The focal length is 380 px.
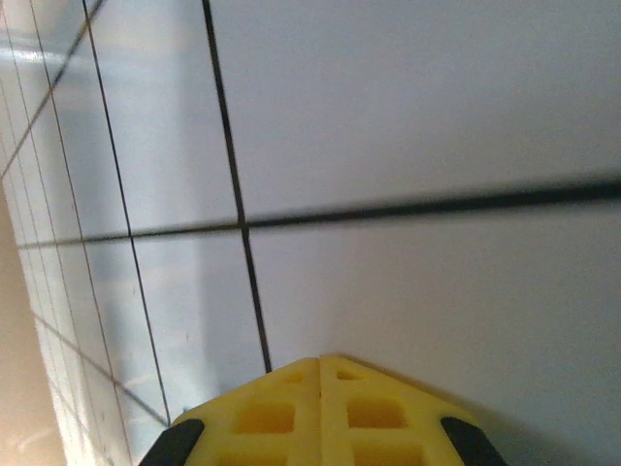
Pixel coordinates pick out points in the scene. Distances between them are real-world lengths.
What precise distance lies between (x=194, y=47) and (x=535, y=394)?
4.72 inches

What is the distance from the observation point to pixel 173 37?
0.121 meters

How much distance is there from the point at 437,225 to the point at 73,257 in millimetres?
303

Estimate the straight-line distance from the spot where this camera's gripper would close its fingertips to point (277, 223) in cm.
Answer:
4.0

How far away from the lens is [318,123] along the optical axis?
3.26 inches

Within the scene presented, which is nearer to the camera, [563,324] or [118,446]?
[563,324]

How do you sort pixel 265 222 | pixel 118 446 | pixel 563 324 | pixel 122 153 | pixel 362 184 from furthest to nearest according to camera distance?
pixel 118 446
pixel 122 153
pixel 265 222
pixel 362 184
pixel 563 324

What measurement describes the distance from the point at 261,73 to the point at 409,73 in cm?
4.2

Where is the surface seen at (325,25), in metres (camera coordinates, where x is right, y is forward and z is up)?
(0.003, 0.077, 0.043)

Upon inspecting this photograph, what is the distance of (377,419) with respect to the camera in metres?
0.072

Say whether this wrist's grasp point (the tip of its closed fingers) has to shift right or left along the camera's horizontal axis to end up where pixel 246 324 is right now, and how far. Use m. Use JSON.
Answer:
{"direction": "left", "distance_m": 0.022}

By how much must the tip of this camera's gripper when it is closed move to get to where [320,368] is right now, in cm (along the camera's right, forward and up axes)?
(0.0, -1.1, 0.6)

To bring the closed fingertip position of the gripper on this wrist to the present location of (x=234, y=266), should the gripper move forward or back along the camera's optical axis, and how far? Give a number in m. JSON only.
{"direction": "forward", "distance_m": 0.026}

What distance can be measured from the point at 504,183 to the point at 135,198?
0.513 feet

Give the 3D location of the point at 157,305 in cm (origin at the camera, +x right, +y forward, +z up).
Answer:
(-7.0, 17.5, -3.1)

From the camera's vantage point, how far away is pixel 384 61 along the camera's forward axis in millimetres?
69

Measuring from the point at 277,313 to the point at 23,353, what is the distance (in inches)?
26.92

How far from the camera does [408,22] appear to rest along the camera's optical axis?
6.4 cm

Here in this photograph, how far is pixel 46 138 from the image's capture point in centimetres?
28.5

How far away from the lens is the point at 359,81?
0.073 metres

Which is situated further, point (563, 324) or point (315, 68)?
point (315, 68)

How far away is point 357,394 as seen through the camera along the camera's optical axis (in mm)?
71

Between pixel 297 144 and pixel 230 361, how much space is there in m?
0.082

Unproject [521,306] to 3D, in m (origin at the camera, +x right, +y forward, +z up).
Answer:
(0.033, 0.059, -0.011)

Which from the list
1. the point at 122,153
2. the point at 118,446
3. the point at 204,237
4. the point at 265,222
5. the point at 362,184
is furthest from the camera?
the point at 118,446

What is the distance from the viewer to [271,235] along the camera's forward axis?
10.2cm

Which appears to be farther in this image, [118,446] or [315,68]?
[118,446]
